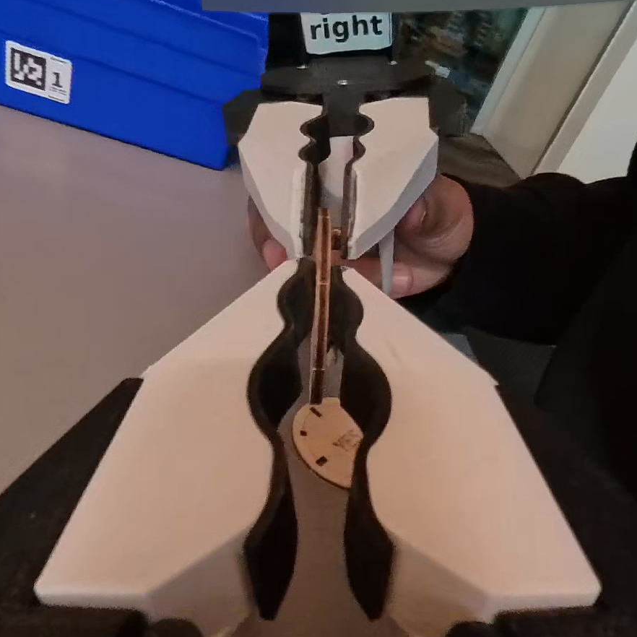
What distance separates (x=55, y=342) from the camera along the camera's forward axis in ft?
0.829

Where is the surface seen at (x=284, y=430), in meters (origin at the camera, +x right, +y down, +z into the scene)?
(-0.015, 0.049, 0.255)

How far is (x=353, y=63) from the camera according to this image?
0.846ft

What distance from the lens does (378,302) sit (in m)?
0.117

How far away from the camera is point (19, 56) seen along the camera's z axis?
38.6cm

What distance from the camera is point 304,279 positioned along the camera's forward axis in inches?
4.98

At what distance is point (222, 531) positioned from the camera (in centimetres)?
7.1

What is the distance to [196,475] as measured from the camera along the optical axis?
0.079 m

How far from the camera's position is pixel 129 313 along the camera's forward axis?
28.4 centimetres

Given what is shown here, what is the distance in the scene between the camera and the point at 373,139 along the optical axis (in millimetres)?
179

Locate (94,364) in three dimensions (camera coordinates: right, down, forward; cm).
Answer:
(-9.5, 2.0, 25.0)
